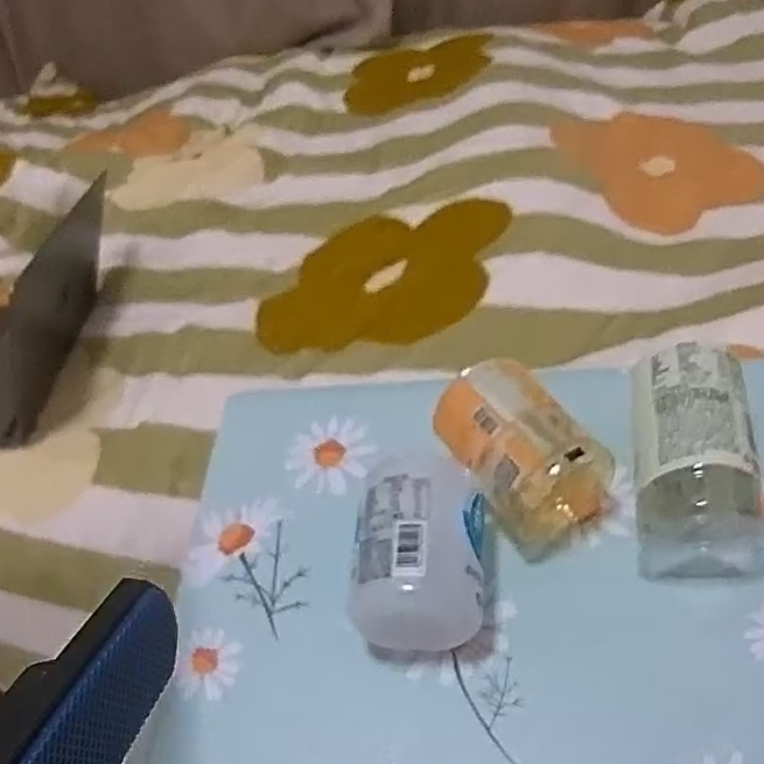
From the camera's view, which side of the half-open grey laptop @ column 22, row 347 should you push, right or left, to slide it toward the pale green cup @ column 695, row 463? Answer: left
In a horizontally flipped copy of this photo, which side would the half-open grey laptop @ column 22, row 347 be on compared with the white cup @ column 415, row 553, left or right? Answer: right
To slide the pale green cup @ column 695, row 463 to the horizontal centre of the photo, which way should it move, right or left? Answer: left
